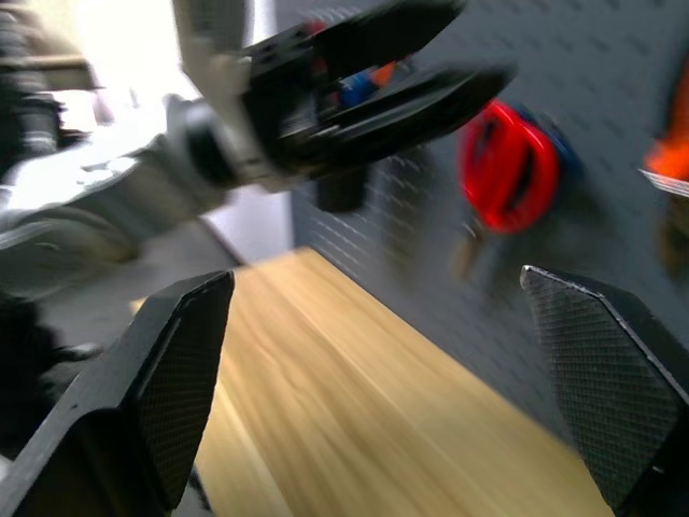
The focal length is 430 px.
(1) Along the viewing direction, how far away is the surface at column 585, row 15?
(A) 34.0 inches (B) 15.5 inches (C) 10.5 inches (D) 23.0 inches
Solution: C
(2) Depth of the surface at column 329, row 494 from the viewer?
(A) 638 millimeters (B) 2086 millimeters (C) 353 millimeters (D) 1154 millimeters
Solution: C
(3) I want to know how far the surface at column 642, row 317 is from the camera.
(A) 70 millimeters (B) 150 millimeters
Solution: A
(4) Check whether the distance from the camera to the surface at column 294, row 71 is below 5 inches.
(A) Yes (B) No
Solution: B
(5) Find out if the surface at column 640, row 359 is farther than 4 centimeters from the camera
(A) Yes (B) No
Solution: A
